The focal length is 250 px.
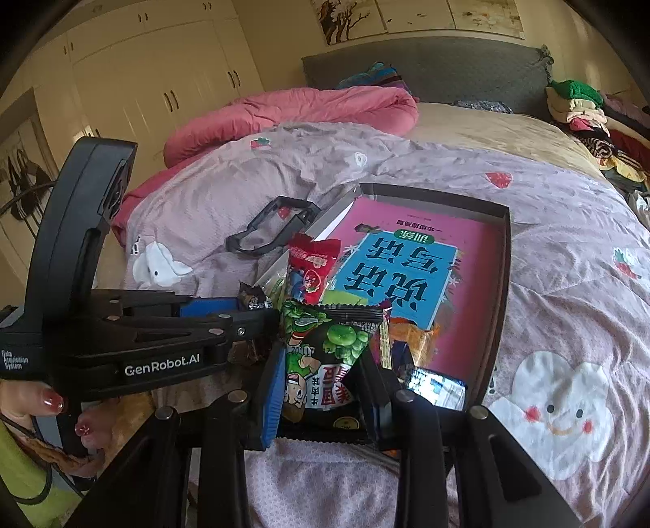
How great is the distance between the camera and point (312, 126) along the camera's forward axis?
0.58 metres

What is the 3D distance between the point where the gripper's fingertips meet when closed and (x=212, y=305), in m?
0.09

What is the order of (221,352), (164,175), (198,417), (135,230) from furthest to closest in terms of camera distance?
(164,175), (135,230), (221,352), (198,417)

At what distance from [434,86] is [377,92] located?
111.7cm

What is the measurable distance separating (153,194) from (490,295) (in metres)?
0.52

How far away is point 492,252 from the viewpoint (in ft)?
0.76

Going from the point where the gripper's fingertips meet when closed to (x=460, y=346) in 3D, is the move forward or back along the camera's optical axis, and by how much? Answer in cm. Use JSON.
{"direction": "forward", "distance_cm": 4.9}

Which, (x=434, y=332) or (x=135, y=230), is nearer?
(x=434, y=332)

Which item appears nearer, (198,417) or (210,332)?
(198,417)

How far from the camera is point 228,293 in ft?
1.00

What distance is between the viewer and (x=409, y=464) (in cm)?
4.8

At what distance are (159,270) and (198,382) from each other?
23.1 centimetres

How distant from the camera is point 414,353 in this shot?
164 mm

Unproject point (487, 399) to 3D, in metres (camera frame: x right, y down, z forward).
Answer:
(0.127, 0.089, 0.146)

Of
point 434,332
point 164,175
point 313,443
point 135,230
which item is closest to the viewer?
point 313,443

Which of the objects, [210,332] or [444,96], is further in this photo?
[444,96]

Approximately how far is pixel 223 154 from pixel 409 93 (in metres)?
1.77

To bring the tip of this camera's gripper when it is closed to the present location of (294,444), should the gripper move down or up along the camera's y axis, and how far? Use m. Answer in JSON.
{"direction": "down", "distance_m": 0.084}

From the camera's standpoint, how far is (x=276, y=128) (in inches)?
24.04

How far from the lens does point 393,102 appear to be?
77.9 cm

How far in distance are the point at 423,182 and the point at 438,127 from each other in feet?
2.03

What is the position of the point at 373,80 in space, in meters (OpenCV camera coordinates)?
(0.404, -1.590, 1.431)

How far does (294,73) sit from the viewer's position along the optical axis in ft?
6.13

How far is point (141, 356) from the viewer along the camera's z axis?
69mm

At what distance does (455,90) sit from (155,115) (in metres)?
2.42

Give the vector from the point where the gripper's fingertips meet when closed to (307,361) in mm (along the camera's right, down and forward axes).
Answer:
(-7, -2, -22)

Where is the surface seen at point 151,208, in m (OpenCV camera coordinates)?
(-0.284, -0.125, 0.332)
